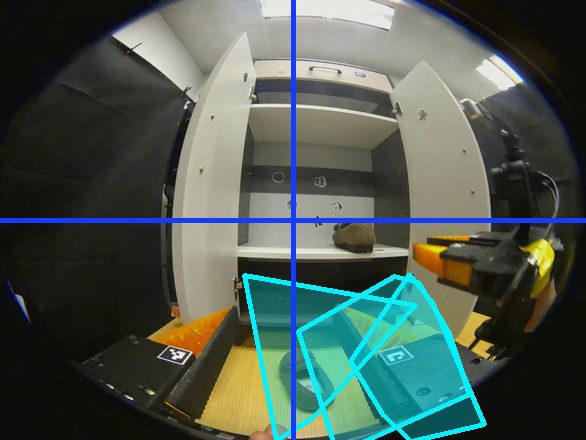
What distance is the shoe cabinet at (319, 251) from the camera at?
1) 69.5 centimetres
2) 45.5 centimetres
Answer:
2) 45.5 centimetres
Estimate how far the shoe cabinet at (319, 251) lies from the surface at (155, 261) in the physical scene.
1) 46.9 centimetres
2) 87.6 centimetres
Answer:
2) 87.6 centimetres
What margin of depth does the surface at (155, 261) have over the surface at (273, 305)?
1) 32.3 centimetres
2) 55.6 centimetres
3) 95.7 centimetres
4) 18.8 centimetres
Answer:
1) 32.3 centimetres
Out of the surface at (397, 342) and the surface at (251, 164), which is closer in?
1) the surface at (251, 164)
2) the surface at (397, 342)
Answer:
2) the surface at (397, 342)
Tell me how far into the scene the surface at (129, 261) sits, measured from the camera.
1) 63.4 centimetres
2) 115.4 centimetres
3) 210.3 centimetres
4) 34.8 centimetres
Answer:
1) 63.4 centimetres
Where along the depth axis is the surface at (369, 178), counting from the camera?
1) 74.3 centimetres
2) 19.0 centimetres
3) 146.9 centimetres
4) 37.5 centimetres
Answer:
1) 74.3 centimetres
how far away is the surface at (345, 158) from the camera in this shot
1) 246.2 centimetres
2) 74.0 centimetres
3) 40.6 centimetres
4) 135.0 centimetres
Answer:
2) 74.0 centimetres
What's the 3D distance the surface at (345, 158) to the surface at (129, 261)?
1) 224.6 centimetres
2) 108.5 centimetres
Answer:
2) 108.5 centimetres
